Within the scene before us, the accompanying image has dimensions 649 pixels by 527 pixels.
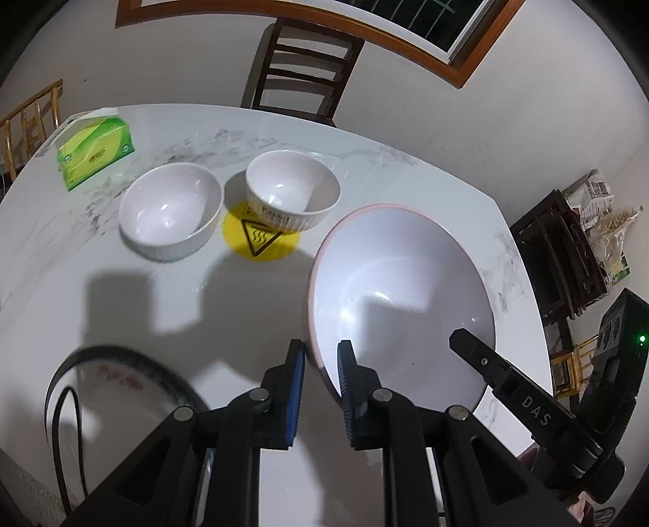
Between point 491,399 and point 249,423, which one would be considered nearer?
point 249,423

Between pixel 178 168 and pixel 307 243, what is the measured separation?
0.186m

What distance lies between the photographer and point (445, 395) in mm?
153

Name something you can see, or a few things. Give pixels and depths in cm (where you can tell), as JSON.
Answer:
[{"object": "green tissue box", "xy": [95, 152]}, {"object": "large pink-rimmed bowl", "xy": [402, 292], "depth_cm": 19.8}, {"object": "yellow warning sticker", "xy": [262, 239], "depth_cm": 29.4}]

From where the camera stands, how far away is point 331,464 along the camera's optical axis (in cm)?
20.0

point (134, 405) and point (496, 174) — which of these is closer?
point (134, 405)

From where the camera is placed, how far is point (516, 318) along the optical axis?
16.22 inches

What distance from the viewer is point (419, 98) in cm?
84.6

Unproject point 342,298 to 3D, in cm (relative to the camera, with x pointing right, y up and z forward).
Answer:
(1.8, -1.4, 18.6)

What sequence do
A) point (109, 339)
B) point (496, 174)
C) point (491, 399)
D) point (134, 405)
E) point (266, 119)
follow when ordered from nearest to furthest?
1. point (134, 405)
2. point (109, 339)
3. point (491, 399)
4. point (266, 119)
5. point (496, 174)

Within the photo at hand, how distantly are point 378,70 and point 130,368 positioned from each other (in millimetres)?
1175

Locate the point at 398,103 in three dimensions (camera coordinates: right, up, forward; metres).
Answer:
(0.359, 0.803, 0.880)

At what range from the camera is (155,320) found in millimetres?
211

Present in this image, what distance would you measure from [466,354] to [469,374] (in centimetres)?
1.7

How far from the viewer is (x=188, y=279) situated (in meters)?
0.242

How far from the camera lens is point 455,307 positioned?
0.603 feet

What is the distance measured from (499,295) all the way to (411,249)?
0.386 meters

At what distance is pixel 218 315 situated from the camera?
0.778 feet
